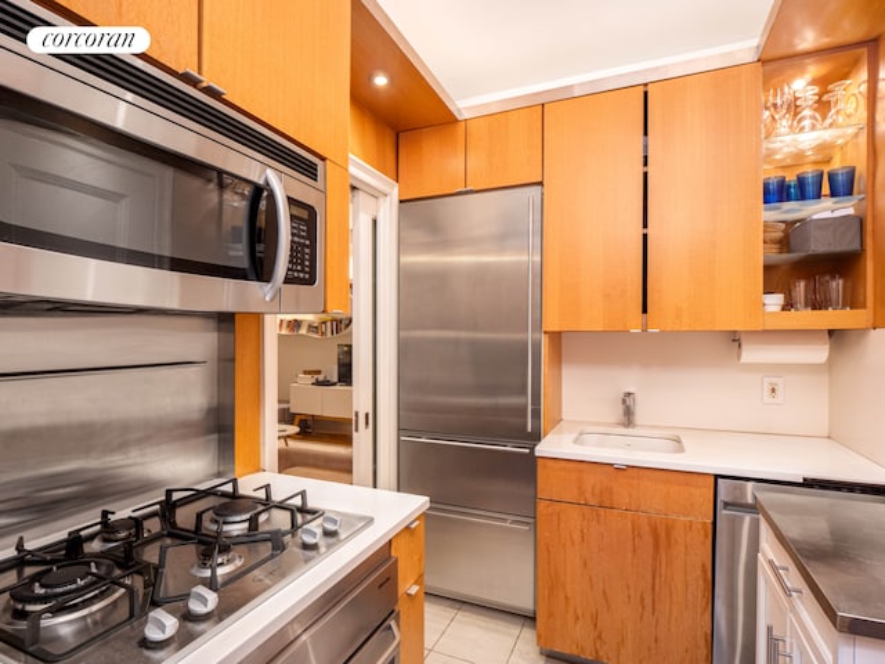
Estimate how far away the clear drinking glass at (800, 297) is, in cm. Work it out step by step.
Endpoints: (800, 279), (800, 310)
Actual size ≈ 13.3 cm
Apparent size = 310 − 279 = 31 px
Focal length ≈ 480 px
Depth = focal length × actual size / apparent size = 480 × 13.3 / 31 = 205.9 cm
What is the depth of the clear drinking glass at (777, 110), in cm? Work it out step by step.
Endpoints: (784, 85), (784, 135)
Actual size ≈ 20.5 cm
Apparent size = 135 − 85 = 50 px
Depth = focal length × actual size / apparent size = 480 × 20.5 / 50 = 196.8 cm
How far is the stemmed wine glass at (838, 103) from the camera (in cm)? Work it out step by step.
Endpoints: (841, 80), (841, 126)
Actual size ≈ 17.9 cm
Apparent size = 126 − 80 = 46 px
Depth = focal length × actual size / apparent size = 480 × 17.9 / 46 = 186.8 cm
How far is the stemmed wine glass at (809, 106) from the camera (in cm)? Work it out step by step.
Endpoints: (805, 86), (810, 131)
Actual size ≈ 18.6 cm
Apparent size = √((810 − 805)² + (131 − 86)²) = 45 px
Depth = focal length × actual size / apparent size = 480 × 18.6 / 45 = 198.4 cm
